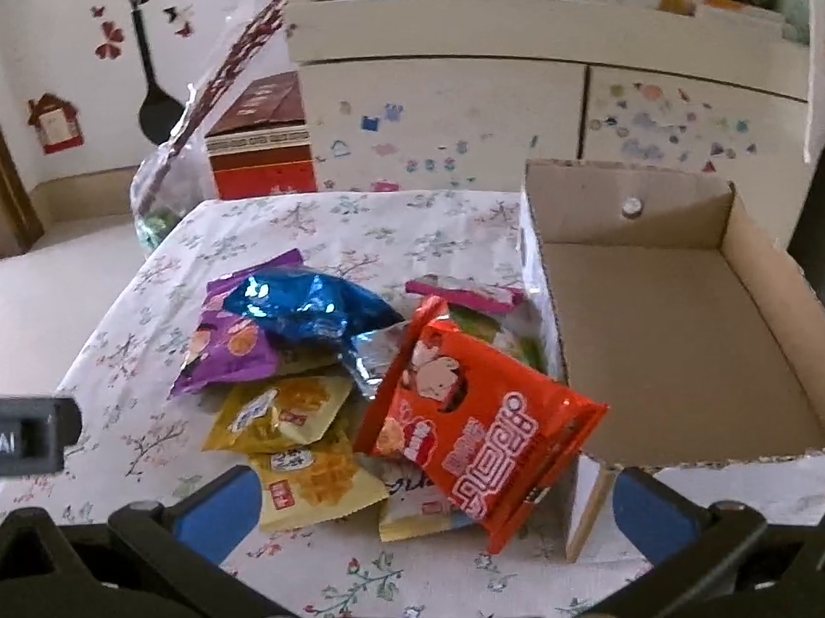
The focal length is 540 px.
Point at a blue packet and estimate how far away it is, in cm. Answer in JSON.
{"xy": [301, 303], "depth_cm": 31.0}
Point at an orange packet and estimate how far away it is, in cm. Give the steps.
Location: (482, 421)
Endpoints: (389, 369), (551, 482)
Span in pixels = √((551 - 389)² + (482 - 369)²) = 198 px
Actual span ≈ 9.7 cm
Distance = focal length · actual span / span in pixels = 540 · 9.7 / 198 = 26.5 cm
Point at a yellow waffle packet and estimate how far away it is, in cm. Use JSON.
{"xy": [277, 414], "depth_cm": 29.9}
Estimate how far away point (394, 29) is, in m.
0.420
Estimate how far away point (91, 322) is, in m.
0.864
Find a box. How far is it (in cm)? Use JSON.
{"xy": [676, 316], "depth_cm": 38.1}
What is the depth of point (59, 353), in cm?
81.1
